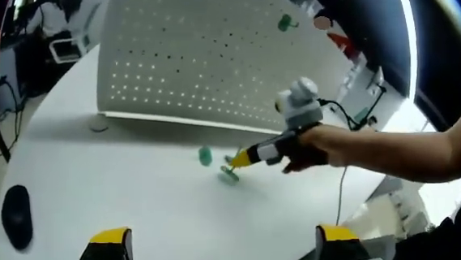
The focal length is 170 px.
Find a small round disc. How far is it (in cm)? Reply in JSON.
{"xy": [100, 122], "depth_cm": 30.3}
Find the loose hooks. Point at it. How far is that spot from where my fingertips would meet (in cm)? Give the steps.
Where the fingertips would meet: at (219, 215), depth ~ 12.4 cm
Loose hooks: at (206, 157), depth ~ 35.3 cm
Ahead = object depth - fingertip depth = 35.3 - 12.4 = 22.9 cm
Right of the fingertips ~ -3.1 cm
Down from the fingertips ~ -3.3 cm
Straight-line distance = sqrt(ahead**2 + right**2 + down**2) = sqrt(22.9**2 + (-3.1)**2 + (-3.3)**2) = 23.3 cm
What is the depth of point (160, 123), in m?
0.38
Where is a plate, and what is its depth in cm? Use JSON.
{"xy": [194, 47], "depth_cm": 28.9}
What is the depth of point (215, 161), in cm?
36.6
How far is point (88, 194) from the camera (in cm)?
19.9
